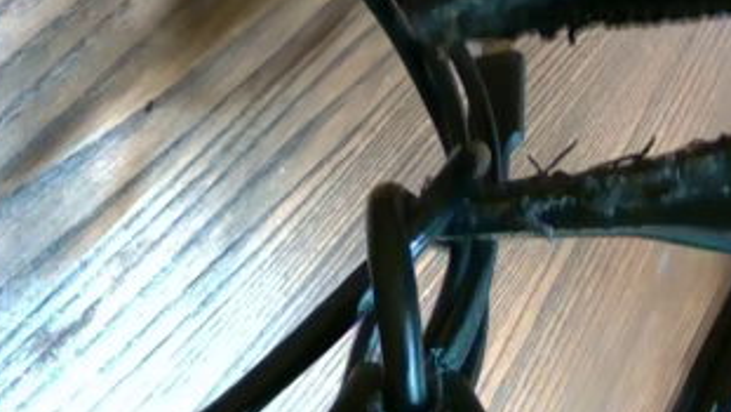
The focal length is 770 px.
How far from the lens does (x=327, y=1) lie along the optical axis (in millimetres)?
183

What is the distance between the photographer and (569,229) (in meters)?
0.097

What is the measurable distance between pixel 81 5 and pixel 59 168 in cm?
3.1

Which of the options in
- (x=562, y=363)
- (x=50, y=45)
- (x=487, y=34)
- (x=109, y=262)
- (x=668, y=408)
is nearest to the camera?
(x=487, y=34)

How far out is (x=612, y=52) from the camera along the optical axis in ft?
0.965

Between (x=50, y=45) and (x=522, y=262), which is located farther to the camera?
(x=522, y=262)

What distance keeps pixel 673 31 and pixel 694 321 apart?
0.188 meters

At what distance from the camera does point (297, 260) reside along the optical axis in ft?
0.651

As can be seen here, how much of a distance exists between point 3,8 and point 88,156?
0.032 meters

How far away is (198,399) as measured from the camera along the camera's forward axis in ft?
0.615

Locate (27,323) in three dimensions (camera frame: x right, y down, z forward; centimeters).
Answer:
(-6.4, 2.2, 15.2)

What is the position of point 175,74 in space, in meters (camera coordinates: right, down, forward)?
(-0.039, -0.028, 0.160)

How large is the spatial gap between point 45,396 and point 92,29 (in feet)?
0.239

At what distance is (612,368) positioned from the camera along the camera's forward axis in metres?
0.366

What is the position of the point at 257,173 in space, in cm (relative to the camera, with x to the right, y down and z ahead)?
(-2.5, -0.8, 18.2)

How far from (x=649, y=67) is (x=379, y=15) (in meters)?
0.190

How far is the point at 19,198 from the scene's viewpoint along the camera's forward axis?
14.4 centimetres

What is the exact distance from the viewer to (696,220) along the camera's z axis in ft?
0.289

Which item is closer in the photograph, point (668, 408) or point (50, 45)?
point (50, 45)

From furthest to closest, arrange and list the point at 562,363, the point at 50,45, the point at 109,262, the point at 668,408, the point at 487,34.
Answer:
the point at 668,408, the point at 562,363, the point at 109,262, the point at 50,45, the point at 487,34

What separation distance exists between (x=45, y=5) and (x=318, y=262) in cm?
9.5

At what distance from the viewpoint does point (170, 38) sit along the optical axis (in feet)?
0.515

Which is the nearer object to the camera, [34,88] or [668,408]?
[34,88]
